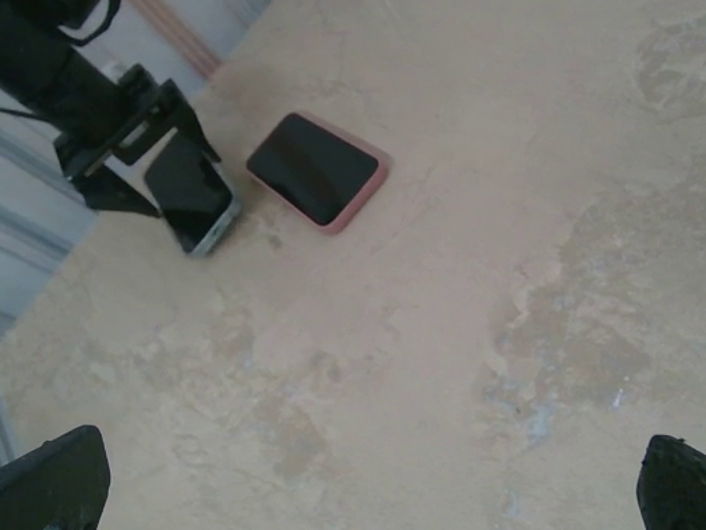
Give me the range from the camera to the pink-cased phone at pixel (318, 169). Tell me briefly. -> Depth: 46 centimeters.
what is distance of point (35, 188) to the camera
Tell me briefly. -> 65 centimeters from the camera.
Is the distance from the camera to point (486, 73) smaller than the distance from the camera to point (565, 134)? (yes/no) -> No
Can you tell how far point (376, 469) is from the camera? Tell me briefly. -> 33 centimeters.
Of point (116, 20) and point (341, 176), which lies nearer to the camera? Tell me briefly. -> Point (341, 176).
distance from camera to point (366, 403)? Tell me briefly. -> Somewhere near 35 centimeters.
